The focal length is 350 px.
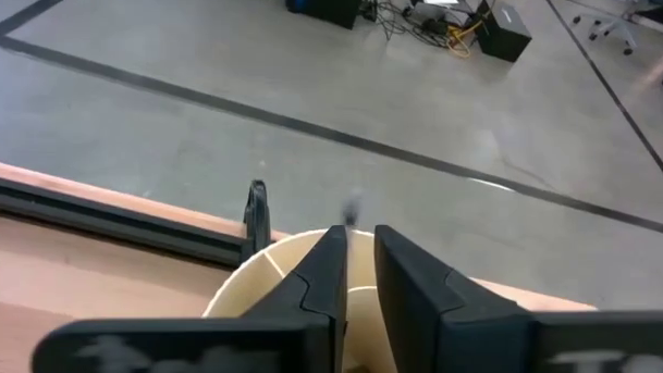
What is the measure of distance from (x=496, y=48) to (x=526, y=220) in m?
1.57

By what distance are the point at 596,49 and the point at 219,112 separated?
11.884 ft

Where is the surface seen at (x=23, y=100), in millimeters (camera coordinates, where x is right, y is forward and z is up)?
(-1170, 1331, 326)

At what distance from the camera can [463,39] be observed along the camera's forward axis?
2.70 meters

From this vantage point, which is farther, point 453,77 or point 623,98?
point 623,98

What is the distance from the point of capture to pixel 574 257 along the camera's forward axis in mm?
1579

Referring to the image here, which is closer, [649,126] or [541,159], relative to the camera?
[541,159]

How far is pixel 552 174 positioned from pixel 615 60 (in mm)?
2301

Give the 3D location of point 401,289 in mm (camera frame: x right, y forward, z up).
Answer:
(16, 80, -23)

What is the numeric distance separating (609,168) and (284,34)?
6.893ft

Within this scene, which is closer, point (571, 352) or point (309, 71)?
point (571, 352)

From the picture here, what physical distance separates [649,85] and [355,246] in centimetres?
412.4

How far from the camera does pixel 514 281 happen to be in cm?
141.6

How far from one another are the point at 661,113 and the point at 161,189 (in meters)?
3.62

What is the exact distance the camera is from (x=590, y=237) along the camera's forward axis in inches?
66.29

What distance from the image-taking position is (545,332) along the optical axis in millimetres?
36

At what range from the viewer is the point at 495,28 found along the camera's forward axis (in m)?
2.56

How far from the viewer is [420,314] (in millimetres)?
69

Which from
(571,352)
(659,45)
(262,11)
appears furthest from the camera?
(659,45)

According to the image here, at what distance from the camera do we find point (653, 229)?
72.34 inches

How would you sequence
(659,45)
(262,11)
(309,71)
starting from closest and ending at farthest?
(309,71) → (262,11) → (659,45)

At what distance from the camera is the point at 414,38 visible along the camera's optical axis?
2.49 metres

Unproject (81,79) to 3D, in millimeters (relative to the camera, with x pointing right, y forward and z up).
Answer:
(-1049, 1468, 447)
